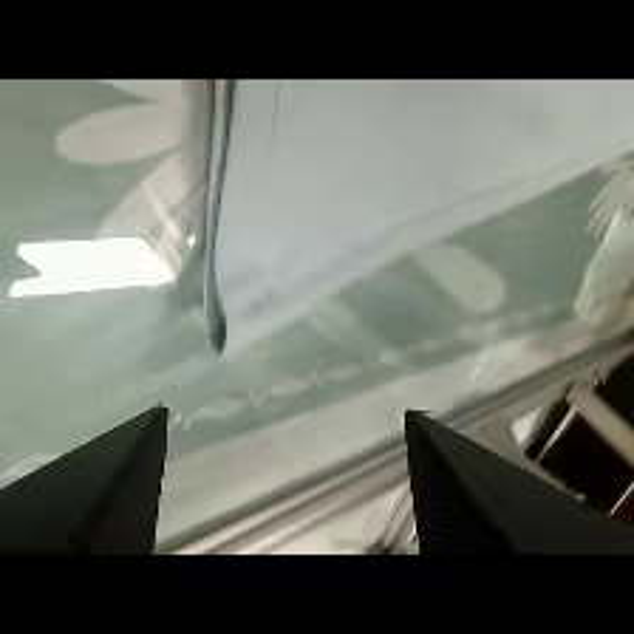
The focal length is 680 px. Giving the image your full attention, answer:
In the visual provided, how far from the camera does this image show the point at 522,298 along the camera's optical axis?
39.4cm

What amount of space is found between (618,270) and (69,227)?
43.8cm

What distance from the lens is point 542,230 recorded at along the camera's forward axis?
35.6 centimetres

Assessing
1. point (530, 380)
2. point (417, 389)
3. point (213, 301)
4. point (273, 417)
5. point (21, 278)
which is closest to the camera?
point (21, 278)

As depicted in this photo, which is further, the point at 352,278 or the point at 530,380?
the point at 530,380

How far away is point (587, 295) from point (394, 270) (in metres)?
0.258

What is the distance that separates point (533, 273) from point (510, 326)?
0.134 feet

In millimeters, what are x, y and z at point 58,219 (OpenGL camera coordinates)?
(-56, 26, -160)

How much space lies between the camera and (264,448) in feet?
0.960

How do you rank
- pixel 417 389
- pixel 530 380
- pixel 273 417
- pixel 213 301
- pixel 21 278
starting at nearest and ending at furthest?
pixel 21 278 → pixel 213 301 → pixel 273 417 → pixel 417 389 → pixel 530 380

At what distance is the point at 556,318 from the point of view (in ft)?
1.507

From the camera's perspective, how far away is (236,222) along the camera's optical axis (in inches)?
7.90

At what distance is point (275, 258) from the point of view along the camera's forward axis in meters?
0.223

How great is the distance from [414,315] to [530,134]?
92mm

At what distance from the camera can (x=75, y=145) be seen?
152mm

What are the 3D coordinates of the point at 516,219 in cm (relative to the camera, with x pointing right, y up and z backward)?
(10.6, 5.2, -32.7)

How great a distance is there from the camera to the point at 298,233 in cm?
22.3

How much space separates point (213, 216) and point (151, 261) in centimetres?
2.2

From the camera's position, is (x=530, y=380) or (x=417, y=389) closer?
(x=417, y=389)

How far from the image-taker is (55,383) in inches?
7.46

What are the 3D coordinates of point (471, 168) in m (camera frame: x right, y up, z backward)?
(0.070, 0.064, -0.272)

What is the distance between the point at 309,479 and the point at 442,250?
13.3 centimetres

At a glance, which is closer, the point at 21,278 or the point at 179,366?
the point at 21,278
